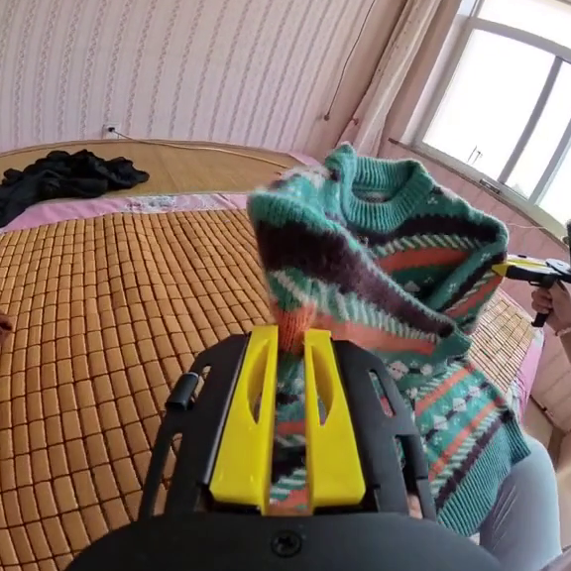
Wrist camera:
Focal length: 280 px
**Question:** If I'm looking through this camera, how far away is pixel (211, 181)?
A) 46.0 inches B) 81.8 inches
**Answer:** A) 46.0 inches

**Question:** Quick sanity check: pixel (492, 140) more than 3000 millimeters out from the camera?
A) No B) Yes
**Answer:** A) No

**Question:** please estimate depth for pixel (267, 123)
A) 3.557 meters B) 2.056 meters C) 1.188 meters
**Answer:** B) 2.056 meters

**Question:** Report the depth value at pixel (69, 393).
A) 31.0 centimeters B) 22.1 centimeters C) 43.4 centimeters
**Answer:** A) 31.0 centimeters

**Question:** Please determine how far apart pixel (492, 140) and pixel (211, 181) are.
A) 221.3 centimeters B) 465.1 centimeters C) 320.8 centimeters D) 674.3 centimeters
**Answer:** A) 221.3 centimeters

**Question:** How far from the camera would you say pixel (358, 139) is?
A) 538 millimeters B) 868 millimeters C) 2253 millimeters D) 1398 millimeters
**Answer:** C) 2253 millimeters

